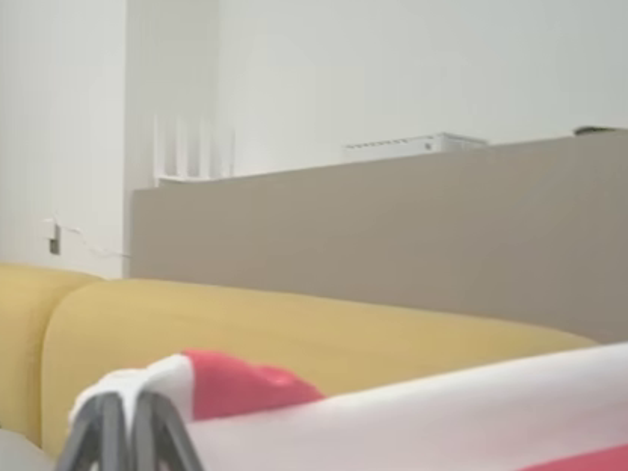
The depth of the spot at x=5, y=228 is two hundred seventy centimetres.
Between the spot at x=376, y=287 and the spot at x=470, y=338, the one closer to the camera is the spot at x=470, y=338.
Straight-line distance, the spot at x=5, y=228 to the spot at x=471, y=40: one hundred ninety-two centimetres.
The distance from the camera to the spot at x=0, y=316 is one hundred sixty-nine centimetres.
The depth of the spot at x=55, y=23 is two hundred thirty-one centimetres.
The camera's distance to the spot at x=471, y=40 comes out to one hundred forty-five centimetres.
In camera coordinates, the spot at x=68, y=254 has a depth of two hundred nineteen centimetres.
A string stretched from the spot at x=0, y=316 to the spot at x=376, y=287 would measure ninety-eight centimetres.
